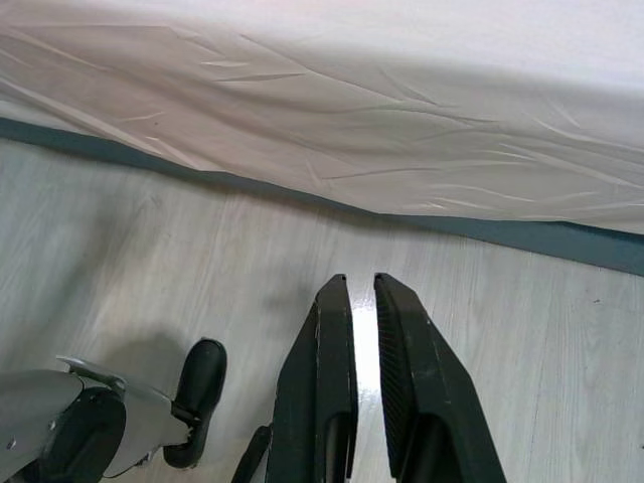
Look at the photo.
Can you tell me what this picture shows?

A black two-fingered gripper points over a pale wood-look floor towards a wrinkled, light-coloured covering with a dark grey-green edge, with part of a silver and black mechanical device at the lower left.

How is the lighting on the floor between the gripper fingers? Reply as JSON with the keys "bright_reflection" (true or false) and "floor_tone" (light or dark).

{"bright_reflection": true, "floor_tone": "light"}

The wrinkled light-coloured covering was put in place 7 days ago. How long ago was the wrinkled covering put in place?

7 days ago

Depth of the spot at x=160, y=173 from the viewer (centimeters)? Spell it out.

seventy-six centimetres

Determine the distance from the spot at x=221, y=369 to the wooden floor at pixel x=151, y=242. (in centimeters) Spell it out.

twenty-six centimetres

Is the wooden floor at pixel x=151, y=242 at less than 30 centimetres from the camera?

no

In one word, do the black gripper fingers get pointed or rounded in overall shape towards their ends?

Pointed

